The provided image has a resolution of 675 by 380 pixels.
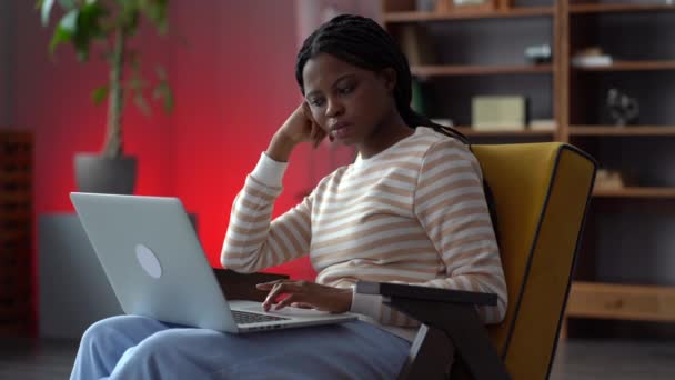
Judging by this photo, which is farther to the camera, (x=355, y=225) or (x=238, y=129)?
(x=238, y=129)

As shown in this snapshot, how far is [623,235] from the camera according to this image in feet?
15.8

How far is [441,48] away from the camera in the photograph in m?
5.01

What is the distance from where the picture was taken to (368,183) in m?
1.91

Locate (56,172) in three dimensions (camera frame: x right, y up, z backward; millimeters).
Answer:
(-1369, 84, -5117)

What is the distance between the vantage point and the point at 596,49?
453 cm

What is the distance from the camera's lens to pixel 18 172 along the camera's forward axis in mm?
4641

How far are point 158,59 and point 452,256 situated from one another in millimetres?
3794

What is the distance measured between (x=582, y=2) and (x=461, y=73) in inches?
24.2

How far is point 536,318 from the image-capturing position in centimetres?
184

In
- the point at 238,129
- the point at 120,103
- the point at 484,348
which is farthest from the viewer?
the point at 238,129

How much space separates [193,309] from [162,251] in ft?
0.34

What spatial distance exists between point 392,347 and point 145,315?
425 mm

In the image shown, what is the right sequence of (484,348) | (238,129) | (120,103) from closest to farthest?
(484,348) < (120,103) < (238,129)

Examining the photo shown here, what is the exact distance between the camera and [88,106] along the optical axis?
17.0 ft

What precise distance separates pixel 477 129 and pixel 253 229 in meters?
2.76

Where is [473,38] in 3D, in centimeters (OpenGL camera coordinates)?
(64, 72, -497)

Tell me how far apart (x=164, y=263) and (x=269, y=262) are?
476 millimetres

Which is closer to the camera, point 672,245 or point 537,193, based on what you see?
point 537,193

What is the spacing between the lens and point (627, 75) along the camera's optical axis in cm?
475

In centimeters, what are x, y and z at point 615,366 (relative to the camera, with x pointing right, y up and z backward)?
(104, -66, -392)

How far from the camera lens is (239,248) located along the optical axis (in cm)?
205

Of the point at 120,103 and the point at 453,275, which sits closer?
the point at 453,275
